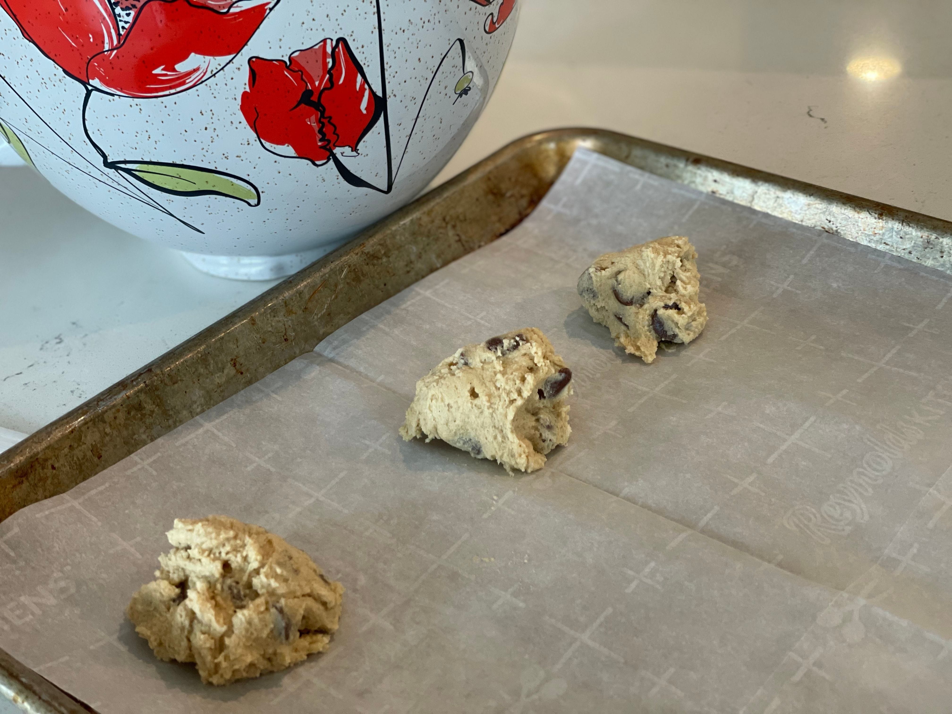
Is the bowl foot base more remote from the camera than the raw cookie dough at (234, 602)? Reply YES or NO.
YES.
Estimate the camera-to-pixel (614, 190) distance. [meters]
0.574
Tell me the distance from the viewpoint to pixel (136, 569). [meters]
0.422
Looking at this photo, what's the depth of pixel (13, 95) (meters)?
0.444
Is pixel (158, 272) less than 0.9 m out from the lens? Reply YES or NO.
YES.
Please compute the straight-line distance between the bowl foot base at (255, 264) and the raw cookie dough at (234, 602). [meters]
0.169
